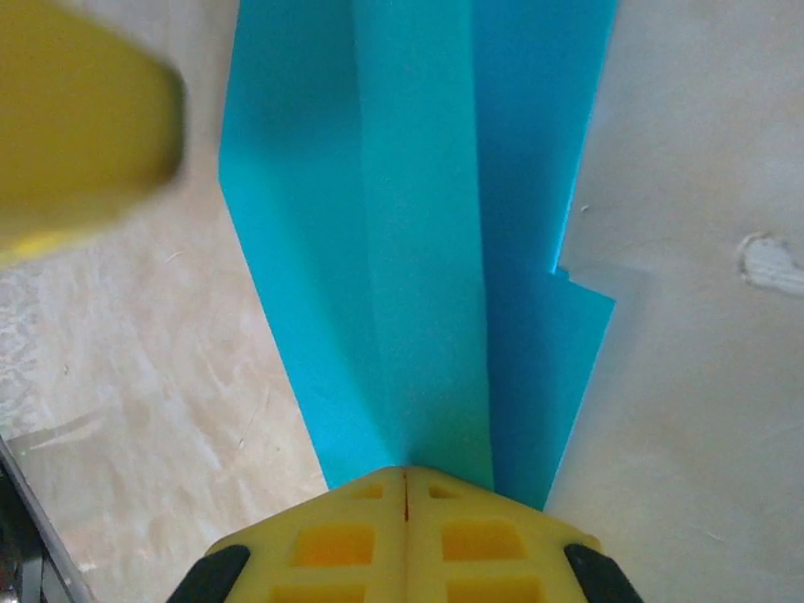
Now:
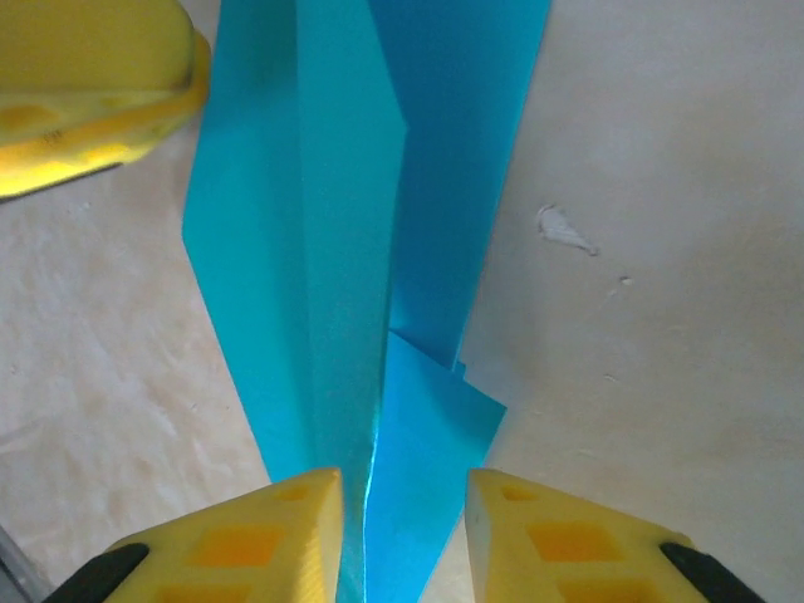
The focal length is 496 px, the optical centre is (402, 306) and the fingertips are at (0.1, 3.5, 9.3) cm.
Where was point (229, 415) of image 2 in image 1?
[279, 456]
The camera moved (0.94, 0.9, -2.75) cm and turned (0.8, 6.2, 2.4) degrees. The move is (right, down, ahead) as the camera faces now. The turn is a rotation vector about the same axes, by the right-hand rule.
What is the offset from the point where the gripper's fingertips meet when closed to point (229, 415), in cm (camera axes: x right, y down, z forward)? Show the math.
Match in image 1: (279, 456)
Lens distortion: small
Corrected for the turn = (279, 456) rotated by (-0.8, -6.2, -2.4) degrees = (226, 475)
Parallax in y = 475 − 415 = 60 px
Pixels from centre = 475 − 306 = 169 px
Depth = (focal length × move down − pixels from centre × move ahead) ÷ parallax = (496 × 0.9 − 169 × (-2.75)) ÷ 60 = (446.4 − (-464.75)) ÷ 60 = 911.15 ÷ 60 = 15.2 cm
Right of the camera = (x − centre x) × depth ÷ focal length = (229 − 402) × 15.2 ÷ 496 = -5.3 cm
Down from the camera = (y − centre y) × depth ÷ focal length = (415 − 306) × 15.2 ÷ 496 = 3.3 cm
From the fingertips = (right, down, depth) − fingertips = (-5.3, 3.3, 15.2) − (0.1, 3.5, 9.3) = (-5.4, -0.2, 5.9) cm
Between the fingers? no
